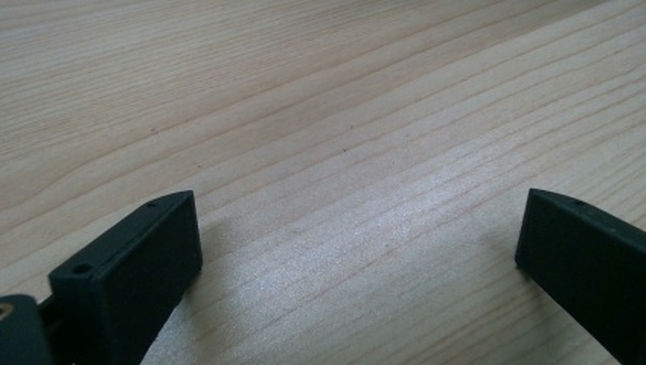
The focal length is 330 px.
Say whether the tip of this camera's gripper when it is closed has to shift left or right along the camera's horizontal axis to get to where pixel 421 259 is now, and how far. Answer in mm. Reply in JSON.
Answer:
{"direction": "right", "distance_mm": 27}

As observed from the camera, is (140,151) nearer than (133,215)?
No

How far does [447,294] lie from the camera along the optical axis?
4.70 inches

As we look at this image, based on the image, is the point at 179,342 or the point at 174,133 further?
the point at 174,133

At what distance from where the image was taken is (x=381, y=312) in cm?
11.6

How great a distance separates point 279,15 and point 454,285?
6.29 inches

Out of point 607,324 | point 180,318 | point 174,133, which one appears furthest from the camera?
point 174,133

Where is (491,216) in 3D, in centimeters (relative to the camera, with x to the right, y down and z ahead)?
(6.8, 1.4, 13.4)

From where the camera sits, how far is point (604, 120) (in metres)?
0.16

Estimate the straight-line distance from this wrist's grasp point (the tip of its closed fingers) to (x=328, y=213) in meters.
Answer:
0.02

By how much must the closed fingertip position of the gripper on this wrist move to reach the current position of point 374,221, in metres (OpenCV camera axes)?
(0.010, 0.008, 0.017)

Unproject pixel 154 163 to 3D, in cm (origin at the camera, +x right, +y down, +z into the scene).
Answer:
(-7.1, -0.8, 13.9)

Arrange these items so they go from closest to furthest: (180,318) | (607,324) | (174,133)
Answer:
(607,324) < (180,318) < (174,133)

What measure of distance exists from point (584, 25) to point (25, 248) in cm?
28.9

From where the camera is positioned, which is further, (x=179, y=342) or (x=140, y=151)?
(x=140, y=151)

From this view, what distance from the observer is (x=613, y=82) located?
167mm

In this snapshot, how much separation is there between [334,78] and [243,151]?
2.30 inches

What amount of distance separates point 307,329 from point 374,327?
2.3 centimetres

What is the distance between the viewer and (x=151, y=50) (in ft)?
0.55

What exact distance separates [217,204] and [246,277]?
3.2 centimetres

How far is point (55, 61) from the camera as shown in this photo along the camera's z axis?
16.0cm

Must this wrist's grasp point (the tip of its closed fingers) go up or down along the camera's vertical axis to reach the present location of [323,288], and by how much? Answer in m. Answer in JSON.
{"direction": "down", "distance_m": 0.031}

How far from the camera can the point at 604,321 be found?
0.07 metres

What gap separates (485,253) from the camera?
4.99 inches

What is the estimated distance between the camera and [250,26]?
0.18m

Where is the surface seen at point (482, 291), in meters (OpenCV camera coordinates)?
(0.058, 0.040, 0.120)
